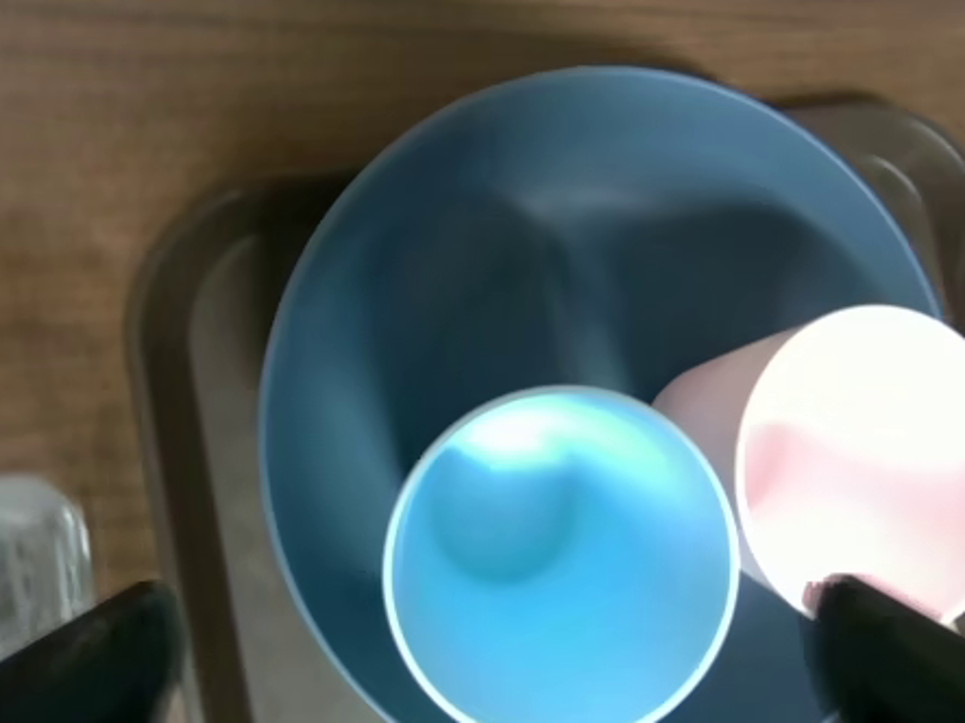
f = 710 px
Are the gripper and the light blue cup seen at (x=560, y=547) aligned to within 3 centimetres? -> no
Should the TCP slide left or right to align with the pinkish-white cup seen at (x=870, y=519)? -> right
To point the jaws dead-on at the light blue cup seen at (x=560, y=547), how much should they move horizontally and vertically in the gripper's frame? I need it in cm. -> 2.2 centimetres to the right and 8.0 centimetres down
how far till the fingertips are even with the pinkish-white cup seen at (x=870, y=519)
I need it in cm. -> 8.2 centimetres
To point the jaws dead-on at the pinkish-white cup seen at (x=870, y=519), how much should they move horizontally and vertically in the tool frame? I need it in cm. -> 10.2 centimetres to the right and 4.9 centimetres down
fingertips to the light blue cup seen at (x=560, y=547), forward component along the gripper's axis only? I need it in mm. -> 107 millimetres
